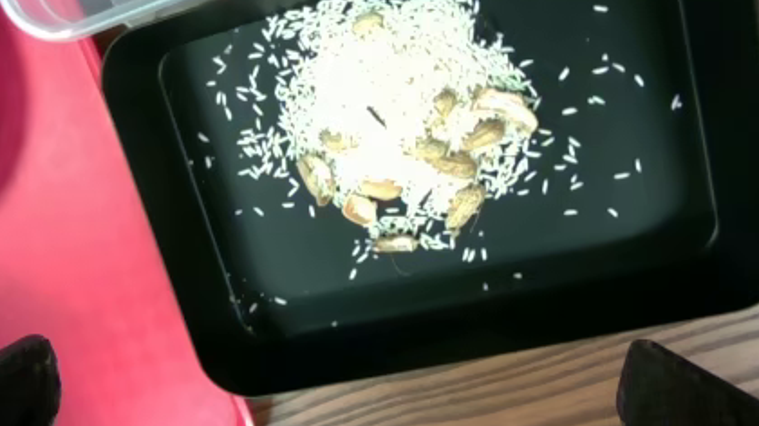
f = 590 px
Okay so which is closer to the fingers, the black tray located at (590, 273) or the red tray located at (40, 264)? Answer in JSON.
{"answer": "black tray"}

